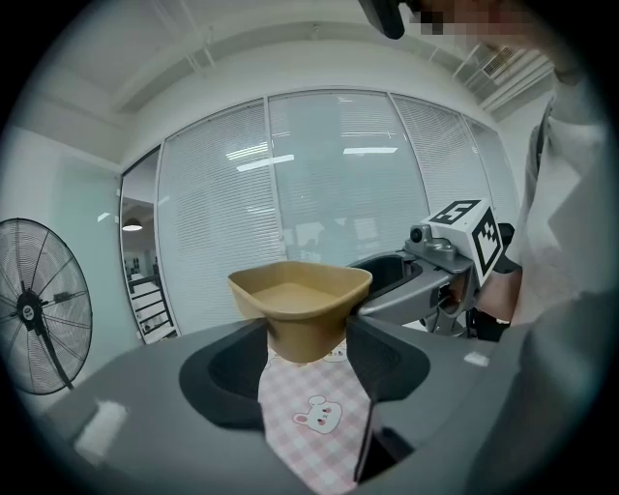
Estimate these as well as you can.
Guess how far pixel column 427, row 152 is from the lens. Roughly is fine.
around 905 millimeters
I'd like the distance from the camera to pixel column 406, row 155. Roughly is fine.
around 903 millimeters
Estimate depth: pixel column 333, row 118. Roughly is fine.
around 894 millimeters
